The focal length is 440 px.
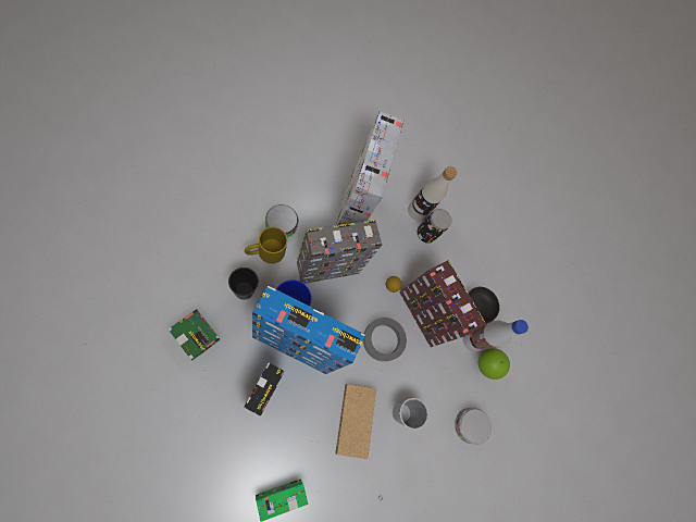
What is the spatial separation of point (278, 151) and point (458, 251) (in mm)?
580

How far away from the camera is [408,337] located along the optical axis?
1.154 meters

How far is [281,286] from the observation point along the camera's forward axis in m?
1.053

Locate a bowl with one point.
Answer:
(485, 302)

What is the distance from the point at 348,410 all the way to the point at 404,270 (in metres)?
0.396

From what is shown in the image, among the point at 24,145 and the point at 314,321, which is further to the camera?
the point at 24,145

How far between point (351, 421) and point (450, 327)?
318 mm

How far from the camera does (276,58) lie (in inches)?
52.63

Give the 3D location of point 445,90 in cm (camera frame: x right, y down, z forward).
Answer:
(31.4, -54.9, 143.0)

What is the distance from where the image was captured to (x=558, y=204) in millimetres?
1383

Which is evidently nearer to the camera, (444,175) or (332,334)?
(332,334)

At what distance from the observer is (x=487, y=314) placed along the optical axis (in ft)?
3.980

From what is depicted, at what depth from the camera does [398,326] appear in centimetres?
113.3

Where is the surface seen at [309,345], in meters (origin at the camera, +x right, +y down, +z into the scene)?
(-0.072, 0.156, 0.822)

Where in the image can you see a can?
(473, 425)

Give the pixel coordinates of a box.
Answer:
[303, 332]

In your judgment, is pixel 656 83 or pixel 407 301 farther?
pixel 656 83

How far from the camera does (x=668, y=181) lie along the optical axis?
1.507m

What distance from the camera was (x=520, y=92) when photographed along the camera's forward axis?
1.493m

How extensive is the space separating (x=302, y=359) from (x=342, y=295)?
0.208 metres
